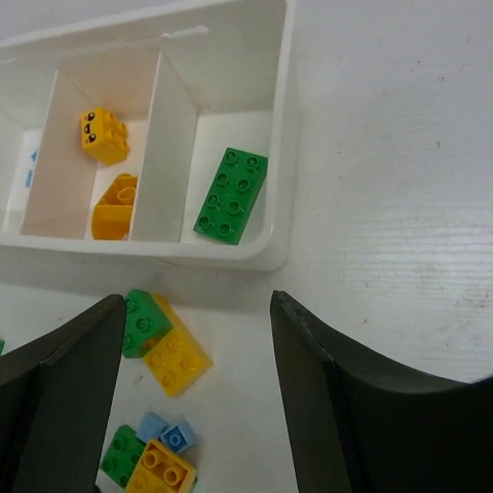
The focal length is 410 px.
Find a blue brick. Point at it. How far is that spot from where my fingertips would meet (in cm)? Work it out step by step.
Where the fingertips would meet: pixel (197, 302), depth ~ 14.9 cm
Blue brick: pixel (153, 425), depth ~ 26.4 cm
Forward = object depth - fingertip depth = 26.4 - 14.9 = 11.5 cm
Right of the fingertips ~ -3.3 cm
Down from the fingertips ~ 9.6 cm
Distance = sqrt(forward**2 + right**2 + down**2) = sqrt(11.5**2 + (-3.3)**2 + 9.6**2) = 15.3 cm
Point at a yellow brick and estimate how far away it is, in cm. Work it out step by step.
Pixel: (179, 362)
Edge pixels: (145, 360), (187, 329)
Span in pixels = sqrt((187 - 145)**2 + (360 - 329)**2) = 52 px
Physical span ~ 3.4 cm
Depth = focal length * physical span / span in pixels = 410 * 3.4 / 52 = 26.8 cm
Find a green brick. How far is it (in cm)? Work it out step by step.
Pixel: (240, 175)
Edge pixels: (215, 238), (249, 153)
Span in pixels = sqrt((249 - 215)**2 + (238 - 153)**2) = 92 px
Physical span ~ 6.2 cm
Depth = focal length * physical span / span in pixels = 410 * 6.2 / 92 = 27.6 cm
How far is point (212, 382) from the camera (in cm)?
26.6
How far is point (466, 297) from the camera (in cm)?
22.3
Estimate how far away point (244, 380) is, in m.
0.259
